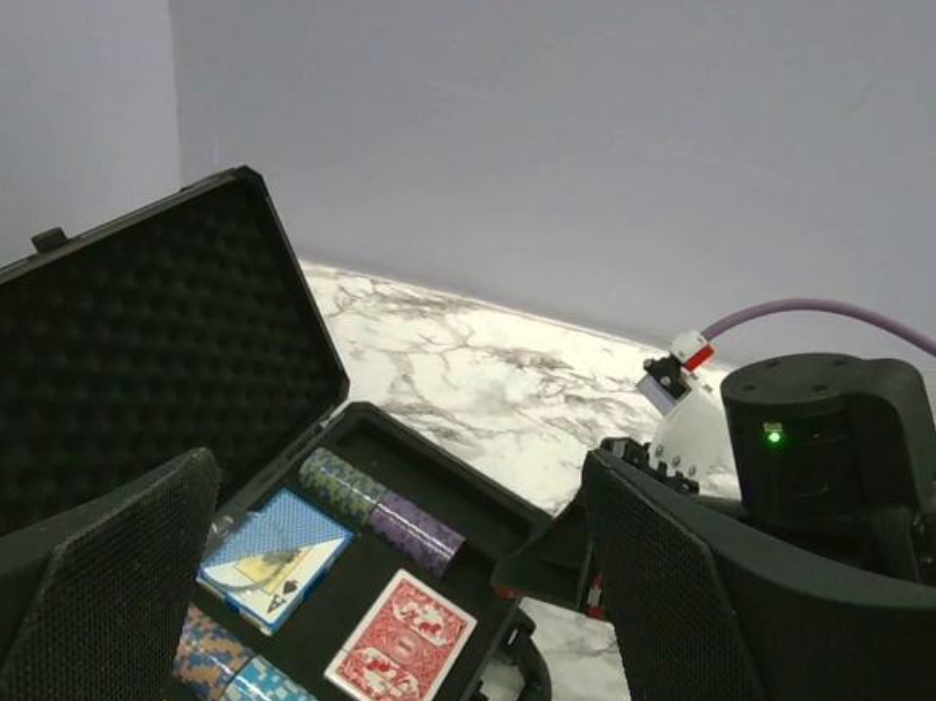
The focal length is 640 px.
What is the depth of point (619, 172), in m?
0.665
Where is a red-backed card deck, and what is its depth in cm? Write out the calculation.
Location: (392, 666)
Edge pixels: (362, 622), (442, 679)
Size in pixels = √((442 - 362)² + (679 - 622)²) = 98 px
Physical size ≈ 6.3 cm
Depth = focal length · physical size / size in pixels = 640 · 6.3 / 98 = 41.1 cm
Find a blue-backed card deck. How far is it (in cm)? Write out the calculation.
Location: (269, 562)
Edge pixels: (233, 605), (314, 508)
Size in pixels = √((314 - 233)² + (605 - 508)²) = 126 px
Physical size ≈ 8.8 cm
Depth = focal length · physical size / size in pixels = 640 · 8.8 / 126 = 44.7 cm
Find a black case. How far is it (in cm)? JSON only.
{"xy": [157, 335], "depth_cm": 44.1}
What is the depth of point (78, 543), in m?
0.091
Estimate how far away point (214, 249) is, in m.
0.476
